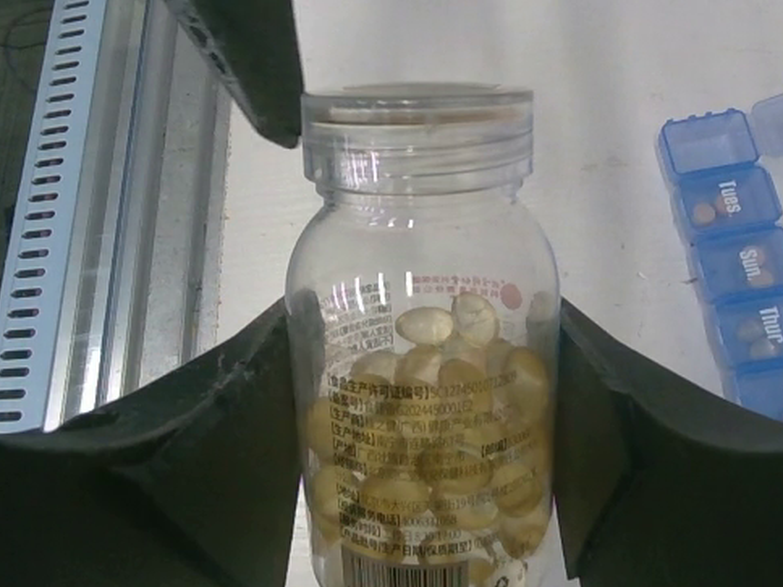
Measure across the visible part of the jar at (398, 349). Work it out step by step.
Actual size ≈ 4.6 cm
Edges: (293, 349), (555, 349)
Size in pixels = 555 − 293 = 262 px
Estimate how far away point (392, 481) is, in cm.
10.3
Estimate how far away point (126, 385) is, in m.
0.308
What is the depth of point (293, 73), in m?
0.143
